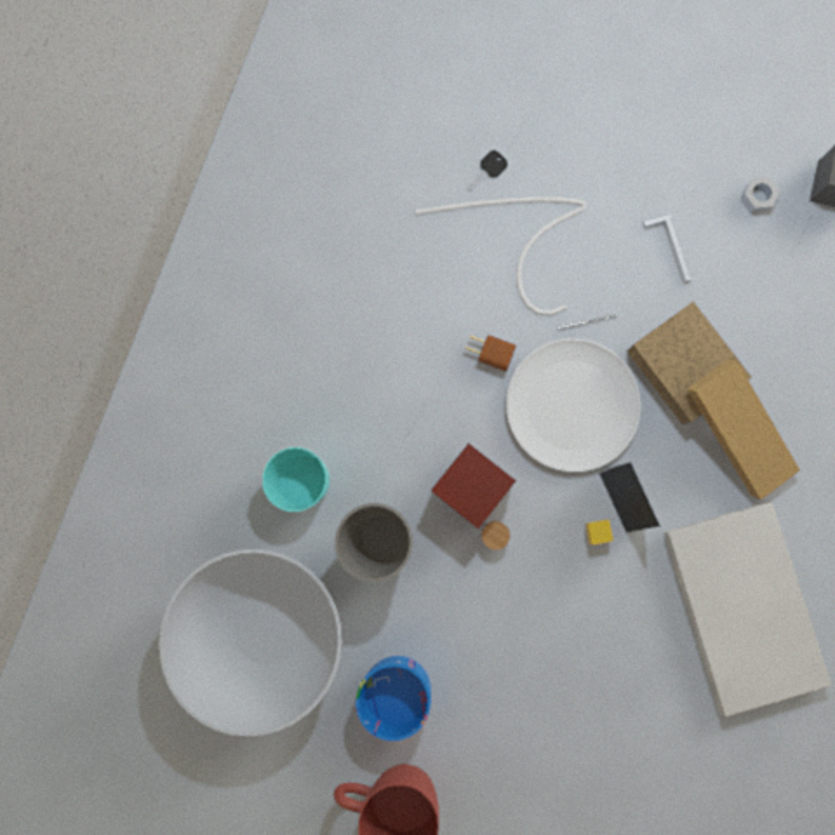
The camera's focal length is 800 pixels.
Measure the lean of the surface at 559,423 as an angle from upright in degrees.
90
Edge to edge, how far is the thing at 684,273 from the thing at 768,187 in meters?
0.08
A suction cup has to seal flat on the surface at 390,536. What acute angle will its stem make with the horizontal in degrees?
90
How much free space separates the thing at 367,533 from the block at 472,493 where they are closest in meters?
0.04
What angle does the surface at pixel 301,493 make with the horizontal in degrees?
1
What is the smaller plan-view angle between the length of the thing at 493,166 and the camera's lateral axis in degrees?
45
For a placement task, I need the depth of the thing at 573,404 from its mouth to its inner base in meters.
0.01
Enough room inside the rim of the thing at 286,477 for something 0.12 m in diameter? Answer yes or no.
no
